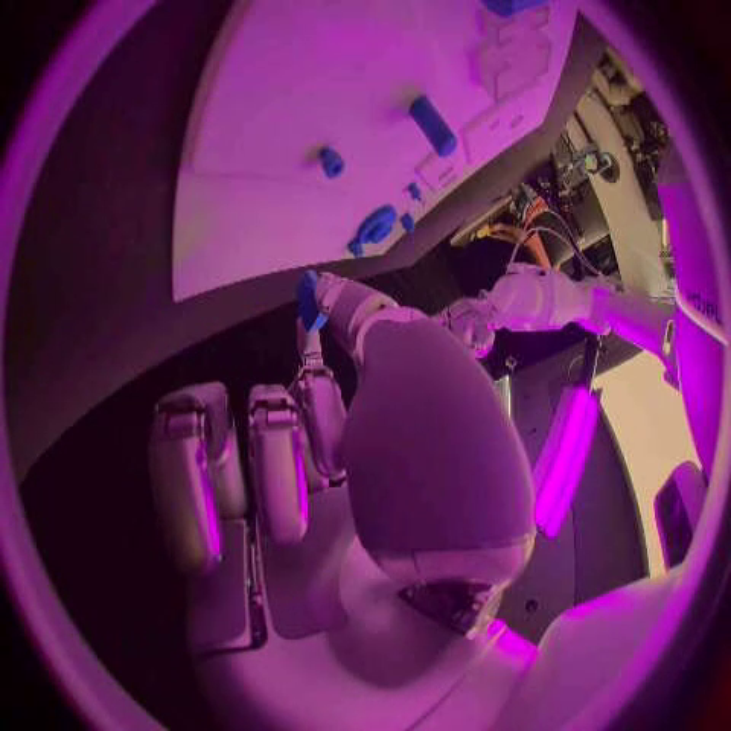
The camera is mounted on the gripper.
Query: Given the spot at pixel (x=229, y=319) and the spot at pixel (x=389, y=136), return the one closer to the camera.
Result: Comparing how far the spot at pixel (x=229, y=319) and the spot at pixel (x=389, y=136) are from the camera, the nearer is the spot at pixel (x=389, y=136).
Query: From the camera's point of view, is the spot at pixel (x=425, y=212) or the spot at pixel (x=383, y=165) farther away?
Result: Out of the spot at pixel (x=383, y=165) and the spot at pixel (x=425, y=212), the one further from the camera is the spot at pixel (x=425, y=212).
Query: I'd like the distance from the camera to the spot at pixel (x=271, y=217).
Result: Measured from the camera, the spot at pixel (x=271, y=217) is 134 millimetres away.
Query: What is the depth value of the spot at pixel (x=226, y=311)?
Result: The spot at pixel (x=226, y=311) sits 224 millimetres from the camera.
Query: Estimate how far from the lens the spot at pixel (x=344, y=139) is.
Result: The spot at pixel (x=344, y=139) lies at roughly 101 millimetres from the camera.
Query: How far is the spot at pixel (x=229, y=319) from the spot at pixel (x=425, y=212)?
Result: The spot at pixel (x=425, y=212) lies at a distance from the spot at pixel (x=229, y=319) of about 358 millimetres.
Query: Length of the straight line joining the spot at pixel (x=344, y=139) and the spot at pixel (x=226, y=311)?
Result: The direct distance between the spot at pixel (x=344, y=139) and the spot at pixel (x=226, y=311) works out to 209 millimetres.
